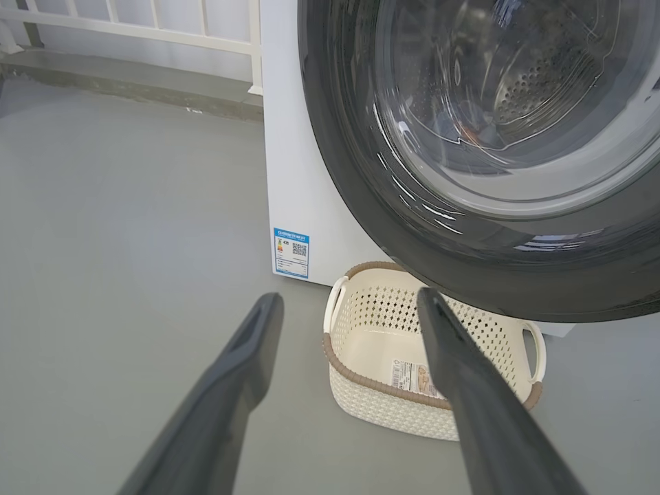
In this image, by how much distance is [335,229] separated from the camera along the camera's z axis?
0.558m

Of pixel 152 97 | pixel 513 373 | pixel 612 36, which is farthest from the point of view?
pixel 152 97

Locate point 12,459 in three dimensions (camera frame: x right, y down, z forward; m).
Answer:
(-0.384, 0.257, 0.421)

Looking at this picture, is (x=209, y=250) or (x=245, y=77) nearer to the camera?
(x=209, y=250)

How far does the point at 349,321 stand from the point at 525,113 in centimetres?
40.3

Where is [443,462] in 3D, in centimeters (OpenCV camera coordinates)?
(15.1, 29.0, 44.7)

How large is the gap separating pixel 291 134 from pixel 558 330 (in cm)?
56.8

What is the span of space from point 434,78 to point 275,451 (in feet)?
1.705

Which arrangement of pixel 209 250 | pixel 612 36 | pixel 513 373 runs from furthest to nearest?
pixel 209 250 > pixel 513 373 > pixel 612 36

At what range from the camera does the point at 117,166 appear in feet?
3.122

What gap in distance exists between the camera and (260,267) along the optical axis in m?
0.705

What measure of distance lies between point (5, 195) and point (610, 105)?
118.2 cm

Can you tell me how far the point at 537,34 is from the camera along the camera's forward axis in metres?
0.355

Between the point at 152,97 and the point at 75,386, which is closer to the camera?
the point at 75,386

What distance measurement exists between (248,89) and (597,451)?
1.398 m

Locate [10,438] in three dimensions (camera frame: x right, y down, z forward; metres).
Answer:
(-0.402, 0.240, 0.439)

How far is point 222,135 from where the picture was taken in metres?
1.159

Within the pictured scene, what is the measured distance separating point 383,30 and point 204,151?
82.3 cm

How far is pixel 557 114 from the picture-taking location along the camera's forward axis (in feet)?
1.286

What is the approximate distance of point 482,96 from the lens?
410mm

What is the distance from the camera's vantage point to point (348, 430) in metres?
0.475

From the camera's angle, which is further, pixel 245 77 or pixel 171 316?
pixel 245 77

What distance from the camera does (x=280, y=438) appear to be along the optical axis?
0.462 meters
